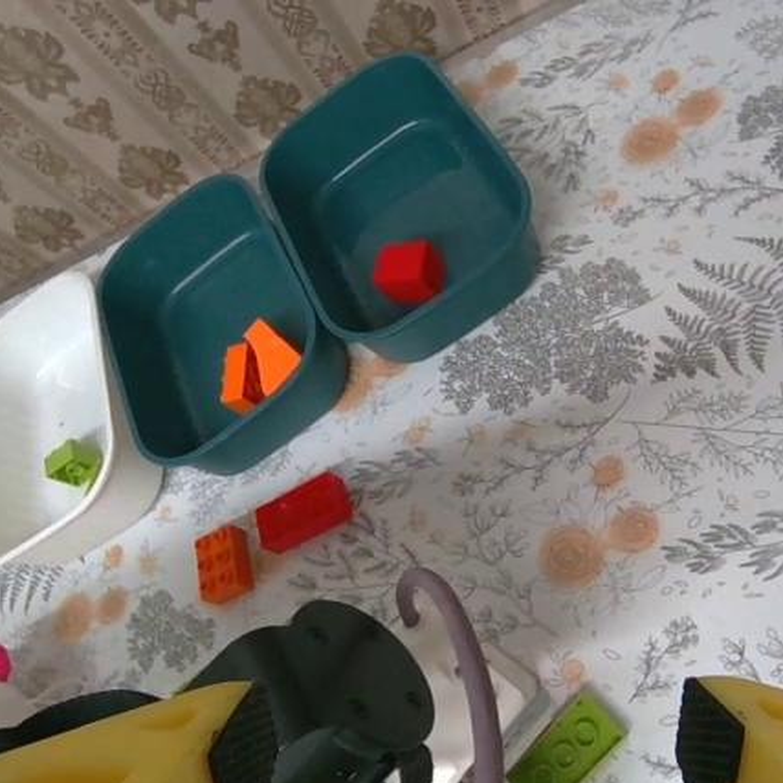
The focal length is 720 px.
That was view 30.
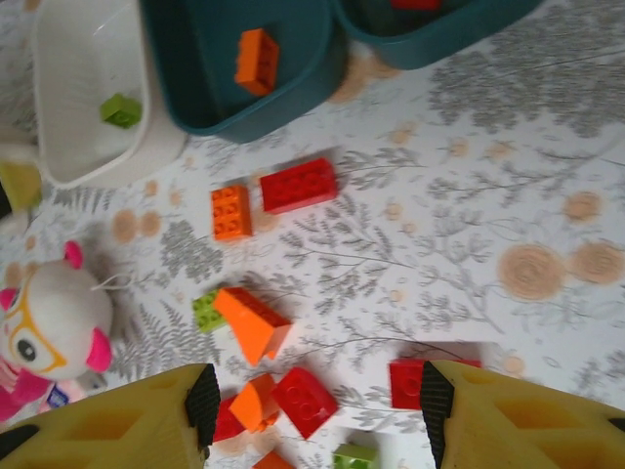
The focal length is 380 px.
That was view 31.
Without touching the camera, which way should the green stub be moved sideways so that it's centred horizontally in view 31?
Right.
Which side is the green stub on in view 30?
Right.
